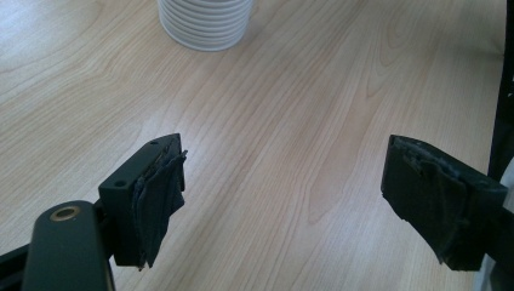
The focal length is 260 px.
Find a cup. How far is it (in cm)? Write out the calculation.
Location: (204, 23)
Edge pixels: (163, 25), (246, 25)
Size in pixels = 246 - 163 = 83 px
Actual size ≈ 6.5 cm
Distance = focal length × actual size / size in pixels = 260 × 6.5 / 83 = 20.4 cm
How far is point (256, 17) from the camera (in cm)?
23.8
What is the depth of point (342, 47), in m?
0.25
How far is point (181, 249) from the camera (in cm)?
15.3
